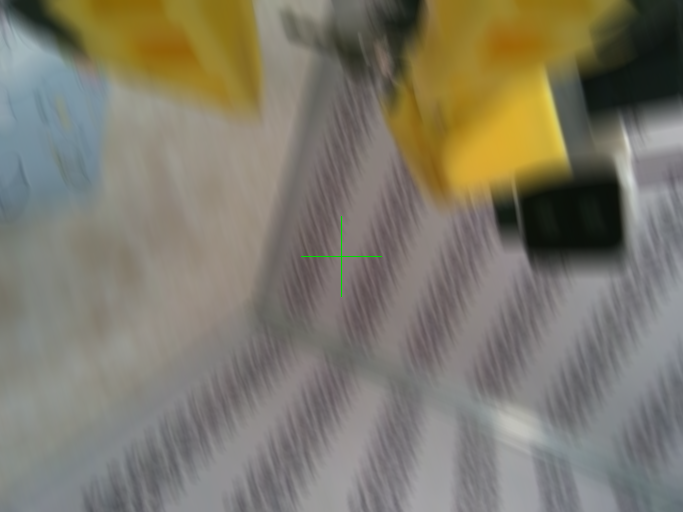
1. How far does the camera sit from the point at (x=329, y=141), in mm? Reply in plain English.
About 765 mm from the camera.
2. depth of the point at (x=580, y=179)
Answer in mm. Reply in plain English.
Roughly 176 mm.
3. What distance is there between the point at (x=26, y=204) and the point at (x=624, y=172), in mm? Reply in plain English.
I get 288 mm.
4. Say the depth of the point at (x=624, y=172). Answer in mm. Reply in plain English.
It's about 170 mm away.
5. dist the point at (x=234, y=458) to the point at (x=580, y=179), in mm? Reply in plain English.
Looks like 546 mm.
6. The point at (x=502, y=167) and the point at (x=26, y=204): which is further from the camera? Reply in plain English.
The more distant is the point at (x=26, y=204).
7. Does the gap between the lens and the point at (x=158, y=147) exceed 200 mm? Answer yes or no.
Yes.
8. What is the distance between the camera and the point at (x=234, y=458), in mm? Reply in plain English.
556 mm or so.
